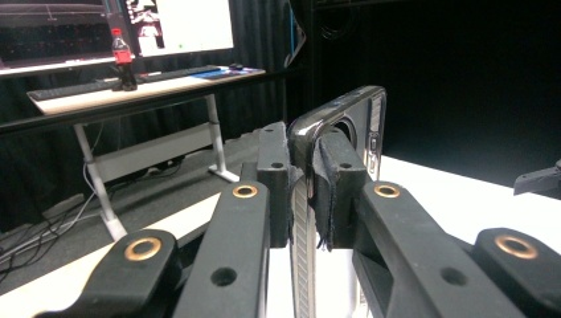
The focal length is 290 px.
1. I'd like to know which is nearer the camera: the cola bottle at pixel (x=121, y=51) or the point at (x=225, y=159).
The cola bottle at pixel (x=121, y=51)
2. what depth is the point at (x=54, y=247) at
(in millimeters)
1488 mm
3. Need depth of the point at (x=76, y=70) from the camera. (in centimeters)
143.0 cm
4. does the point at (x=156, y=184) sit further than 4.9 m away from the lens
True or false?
False
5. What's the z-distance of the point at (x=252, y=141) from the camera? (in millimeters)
2604 mm
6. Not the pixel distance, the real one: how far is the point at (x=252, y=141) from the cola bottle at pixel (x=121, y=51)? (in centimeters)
151.9 cm
